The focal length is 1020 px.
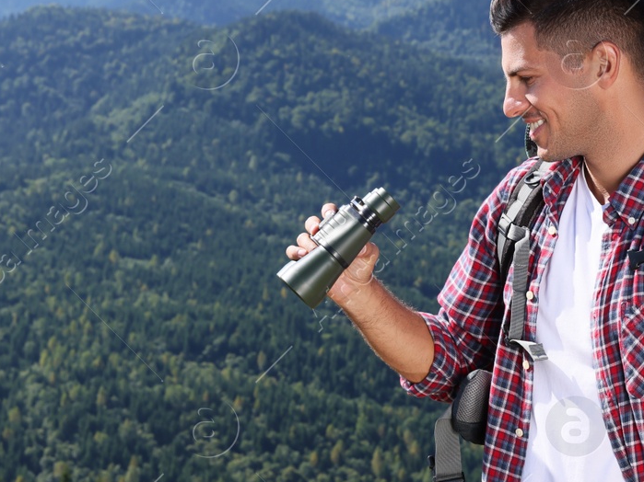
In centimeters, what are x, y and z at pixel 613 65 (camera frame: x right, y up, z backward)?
(58, 35, -198)

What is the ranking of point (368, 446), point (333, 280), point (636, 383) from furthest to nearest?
point (368, 446) → point (333, 280) → point (636, 383)

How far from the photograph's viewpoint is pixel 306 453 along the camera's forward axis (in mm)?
72028

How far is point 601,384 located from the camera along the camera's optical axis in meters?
1.87

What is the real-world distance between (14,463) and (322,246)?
83.6 metres

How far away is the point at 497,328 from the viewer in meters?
2.32

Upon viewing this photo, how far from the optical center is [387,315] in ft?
7.26

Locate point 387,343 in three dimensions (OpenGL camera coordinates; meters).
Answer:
(0.15, -0.23, -2.26)

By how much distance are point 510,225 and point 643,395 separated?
1.68 ft

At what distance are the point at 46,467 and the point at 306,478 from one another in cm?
2370

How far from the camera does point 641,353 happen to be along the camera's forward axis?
5.84 feet

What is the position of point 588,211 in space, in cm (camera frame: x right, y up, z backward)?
(55, 6, -207)

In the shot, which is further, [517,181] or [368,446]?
[368,446]

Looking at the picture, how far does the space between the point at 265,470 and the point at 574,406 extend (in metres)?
69.3

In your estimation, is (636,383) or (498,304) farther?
(498,304)

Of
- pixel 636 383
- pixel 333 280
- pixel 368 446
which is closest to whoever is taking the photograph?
pixel 636 383

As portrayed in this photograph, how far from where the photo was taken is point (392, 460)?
66488mm

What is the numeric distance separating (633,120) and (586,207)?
0.20m

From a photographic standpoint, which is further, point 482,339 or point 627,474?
point 482,339

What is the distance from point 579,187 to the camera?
2110 mm

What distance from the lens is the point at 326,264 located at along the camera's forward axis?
2100 mm

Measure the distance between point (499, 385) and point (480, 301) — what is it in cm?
24

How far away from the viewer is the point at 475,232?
89.4 inches
